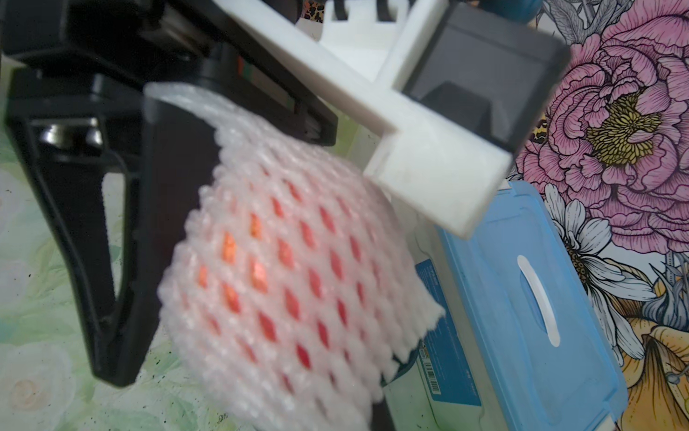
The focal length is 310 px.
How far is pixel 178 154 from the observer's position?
8.4 cm

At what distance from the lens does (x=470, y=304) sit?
14.37 inches

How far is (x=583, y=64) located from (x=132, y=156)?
650 mm

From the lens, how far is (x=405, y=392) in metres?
0.477

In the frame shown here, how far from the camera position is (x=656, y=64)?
0.418 metres

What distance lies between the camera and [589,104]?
0.492 meters

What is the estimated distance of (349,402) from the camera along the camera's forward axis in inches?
2.74

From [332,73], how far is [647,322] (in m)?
0.627

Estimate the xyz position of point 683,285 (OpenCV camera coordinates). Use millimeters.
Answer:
(480, 92, 417)

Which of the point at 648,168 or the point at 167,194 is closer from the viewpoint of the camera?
the point at 167,194

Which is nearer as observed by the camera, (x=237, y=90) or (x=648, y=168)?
(x=237, y=90)

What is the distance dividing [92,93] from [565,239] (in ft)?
2.152

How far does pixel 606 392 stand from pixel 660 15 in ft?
1.616

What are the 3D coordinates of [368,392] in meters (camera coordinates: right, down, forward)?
(0.006, 0.038, 0.073)

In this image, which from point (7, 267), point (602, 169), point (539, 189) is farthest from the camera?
point (539, 189)

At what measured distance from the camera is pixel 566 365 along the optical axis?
0.393 m

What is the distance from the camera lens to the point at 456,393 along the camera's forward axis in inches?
16.75
